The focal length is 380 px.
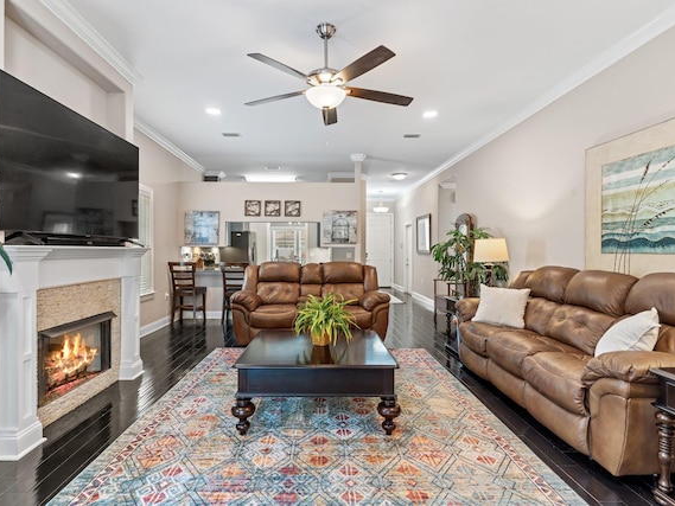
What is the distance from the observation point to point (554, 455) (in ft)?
7.62

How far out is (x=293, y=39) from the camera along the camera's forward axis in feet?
10.0

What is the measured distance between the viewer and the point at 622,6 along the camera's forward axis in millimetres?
2671

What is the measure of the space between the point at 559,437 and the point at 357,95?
112 inches

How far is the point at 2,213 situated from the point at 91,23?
165cm

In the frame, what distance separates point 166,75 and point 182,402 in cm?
304

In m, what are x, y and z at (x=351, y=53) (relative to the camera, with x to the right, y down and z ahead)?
(0.12, -1.75, 3.30)

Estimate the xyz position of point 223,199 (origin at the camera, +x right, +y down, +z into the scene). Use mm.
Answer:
(-2087, -974, 6793)

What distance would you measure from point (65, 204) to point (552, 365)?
350 centimetres

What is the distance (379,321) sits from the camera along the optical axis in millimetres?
4694

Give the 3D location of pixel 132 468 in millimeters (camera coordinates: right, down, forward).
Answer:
(-1155, 1213, 2074)

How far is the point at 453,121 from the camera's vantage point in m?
5.05

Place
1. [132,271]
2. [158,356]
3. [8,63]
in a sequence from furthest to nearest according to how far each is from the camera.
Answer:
1. [158,356]
2. [132,271]
3. [8,63]

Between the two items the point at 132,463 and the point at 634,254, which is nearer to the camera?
the point at 132,463

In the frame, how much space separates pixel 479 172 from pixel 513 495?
491cm

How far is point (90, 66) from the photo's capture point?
3024 millimetres

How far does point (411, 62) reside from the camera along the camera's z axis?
3460 millimetres

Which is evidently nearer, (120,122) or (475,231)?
(120,122)

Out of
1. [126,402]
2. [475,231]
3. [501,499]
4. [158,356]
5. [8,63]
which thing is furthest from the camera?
[475,231]

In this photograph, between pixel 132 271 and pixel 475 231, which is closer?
pixel 132 271

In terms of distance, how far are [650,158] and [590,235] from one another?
0.83 metres

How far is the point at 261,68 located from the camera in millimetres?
3474

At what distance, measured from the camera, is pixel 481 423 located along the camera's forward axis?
2.71 meters
